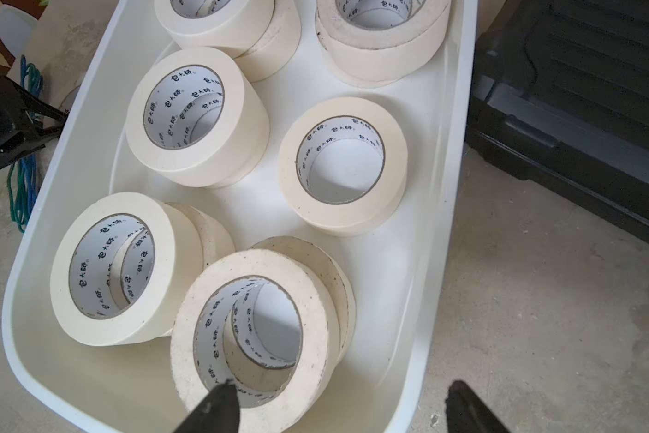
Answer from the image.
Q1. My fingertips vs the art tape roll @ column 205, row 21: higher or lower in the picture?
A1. In the picture, the fingertips appear lower than the art tape roll @ column 205, row 21.

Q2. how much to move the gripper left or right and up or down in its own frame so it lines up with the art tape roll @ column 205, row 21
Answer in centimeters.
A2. Move 13cm left and 12cm up.

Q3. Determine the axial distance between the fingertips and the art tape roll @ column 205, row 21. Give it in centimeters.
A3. Looks like 28cm.

